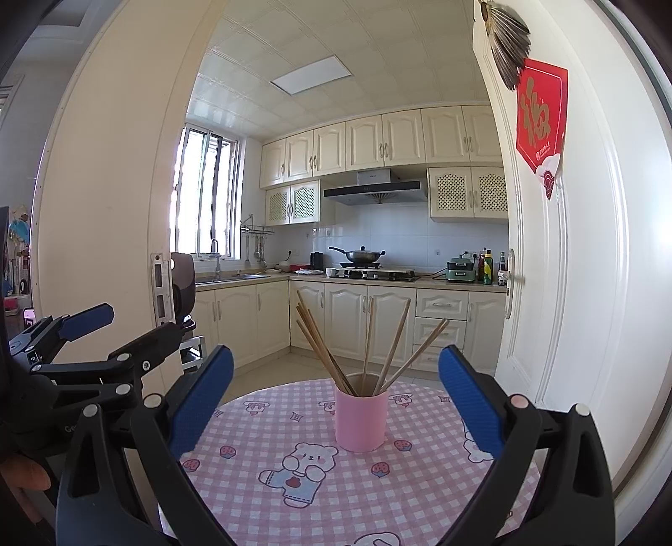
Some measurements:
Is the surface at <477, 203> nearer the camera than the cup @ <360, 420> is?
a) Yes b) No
b)
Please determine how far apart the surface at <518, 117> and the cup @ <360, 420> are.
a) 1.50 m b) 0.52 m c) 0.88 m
c)
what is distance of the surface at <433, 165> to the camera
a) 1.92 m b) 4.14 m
a)
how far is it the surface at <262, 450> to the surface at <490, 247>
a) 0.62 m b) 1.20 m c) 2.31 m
c)
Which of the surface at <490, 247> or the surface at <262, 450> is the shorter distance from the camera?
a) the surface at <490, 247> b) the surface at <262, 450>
b)
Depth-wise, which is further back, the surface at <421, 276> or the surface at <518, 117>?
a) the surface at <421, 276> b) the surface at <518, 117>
a)
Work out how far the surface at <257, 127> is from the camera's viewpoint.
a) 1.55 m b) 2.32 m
b)
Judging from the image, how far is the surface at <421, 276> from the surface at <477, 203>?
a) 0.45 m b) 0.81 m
b)
